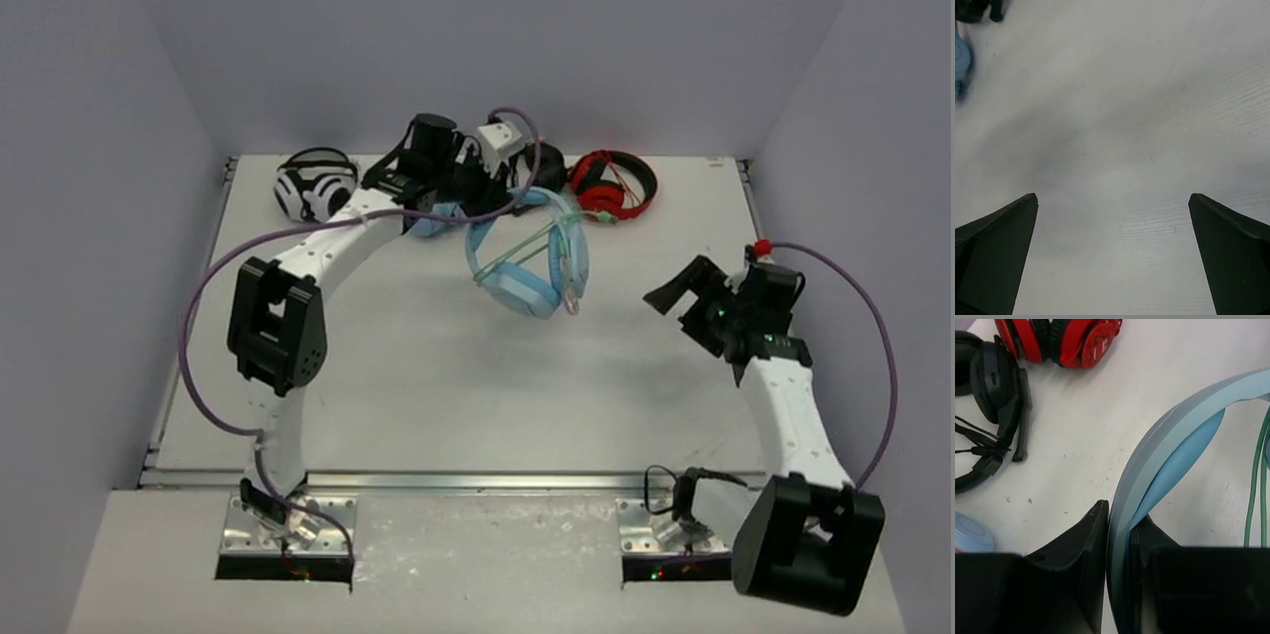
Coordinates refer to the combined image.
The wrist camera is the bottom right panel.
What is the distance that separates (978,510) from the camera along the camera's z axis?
0.34m

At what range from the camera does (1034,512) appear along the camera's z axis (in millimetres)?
339

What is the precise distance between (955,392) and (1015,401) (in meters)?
0.10

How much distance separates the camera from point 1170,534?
1.098 feet

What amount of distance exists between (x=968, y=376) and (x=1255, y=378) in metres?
0.35

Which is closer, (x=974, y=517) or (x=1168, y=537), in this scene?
(x=1168, y=537)

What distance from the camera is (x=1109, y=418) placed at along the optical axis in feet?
1.21

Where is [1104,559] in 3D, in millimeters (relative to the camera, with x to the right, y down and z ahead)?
(-3, 36, 119)

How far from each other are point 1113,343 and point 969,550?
0.33m

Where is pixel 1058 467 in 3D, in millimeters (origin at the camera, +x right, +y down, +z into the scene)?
(-68, -12, 352)

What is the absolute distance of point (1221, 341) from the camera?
0.40m

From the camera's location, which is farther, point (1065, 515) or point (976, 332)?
point (976, 332)

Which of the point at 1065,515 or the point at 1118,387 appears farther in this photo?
the point at 1118,387

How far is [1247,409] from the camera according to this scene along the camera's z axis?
37.5 cm

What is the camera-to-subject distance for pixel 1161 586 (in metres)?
0.03

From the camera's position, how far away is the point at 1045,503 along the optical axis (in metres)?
0.34

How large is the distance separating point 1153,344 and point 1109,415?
13.1 cm
